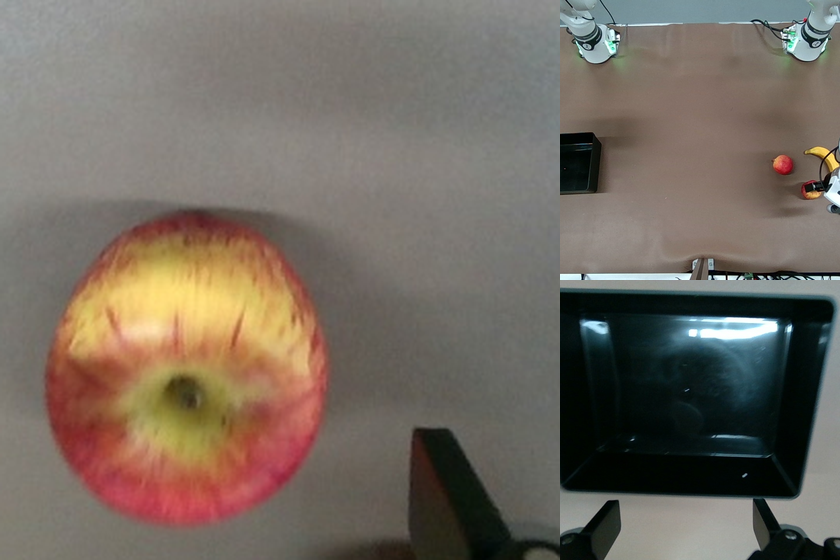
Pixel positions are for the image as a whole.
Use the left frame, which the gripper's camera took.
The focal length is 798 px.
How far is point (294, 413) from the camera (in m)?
0.185
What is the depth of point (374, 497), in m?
0.257
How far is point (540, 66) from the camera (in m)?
0.235
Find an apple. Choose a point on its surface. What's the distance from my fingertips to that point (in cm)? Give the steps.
Where the fingertips would meet: at (175, 471), depth ≈ 16.4 cm
Apple: at (189, 370), depth ≈ 18.2 cm
Ahead = object depth - fingertip depth = 18.2 - 16.4 = 1.8 cm
Right of the fingertips ≈ 0.2 cm
Down from the fingertips ≈ -1.7 cm
Straight-line distance = √(ahead² + right² + down²) = √(1.8² + 0.2² + (-1.7)²) = 2.5 cm
